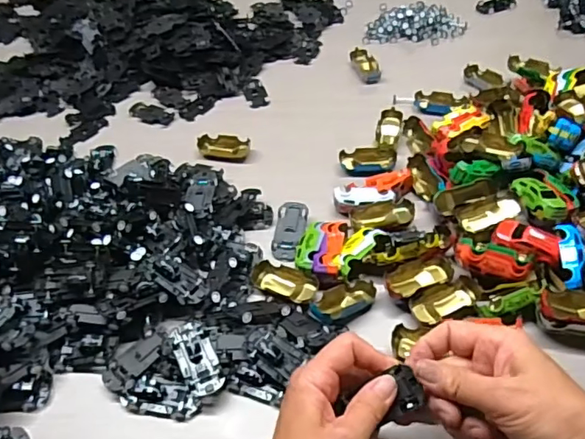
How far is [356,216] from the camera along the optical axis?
54.8 centimetres

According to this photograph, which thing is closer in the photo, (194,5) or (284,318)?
(284,318)

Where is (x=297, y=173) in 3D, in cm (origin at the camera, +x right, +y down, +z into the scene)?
(0.6, -5.3, 61.5)

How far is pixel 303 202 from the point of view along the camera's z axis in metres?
0.565

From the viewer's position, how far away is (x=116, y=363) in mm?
453

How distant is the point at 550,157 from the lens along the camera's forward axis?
554 millimetres

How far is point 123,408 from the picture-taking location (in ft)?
1.414

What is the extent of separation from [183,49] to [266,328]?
1.484 ft

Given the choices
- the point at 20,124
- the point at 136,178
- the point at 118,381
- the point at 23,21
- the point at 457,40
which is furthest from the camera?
the point at 23,21

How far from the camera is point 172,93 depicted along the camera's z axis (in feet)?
2.388

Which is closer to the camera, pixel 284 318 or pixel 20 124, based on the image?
pixel 284 318

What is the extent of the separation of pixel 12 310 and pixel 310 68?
50.2cm

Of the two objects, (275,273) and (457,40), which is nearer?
(275,273)

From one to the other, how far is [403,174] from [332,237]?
0.393 ft

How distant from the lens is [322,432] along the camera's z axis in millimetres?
310

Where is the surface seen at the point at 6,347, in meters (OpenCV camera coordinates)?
(-0.234, 0.105, 0.437)

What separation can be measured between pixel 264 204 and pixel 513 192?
10.02 inches

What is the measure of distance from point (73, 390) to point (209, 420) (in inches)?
4.77

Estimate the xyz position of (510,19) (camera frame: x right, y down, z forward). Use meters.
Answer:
(0.335, -0.308, 0.821)

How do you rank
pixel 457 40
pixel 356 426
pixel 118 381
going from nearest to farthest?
1. pixel 356 426
2. pixel 118 381
3. pixel 457 40

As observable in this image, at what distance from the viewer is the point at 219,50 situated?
753 mm

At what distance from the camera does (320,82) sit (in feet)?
2.437

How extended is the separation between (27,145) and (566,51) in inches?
28.78
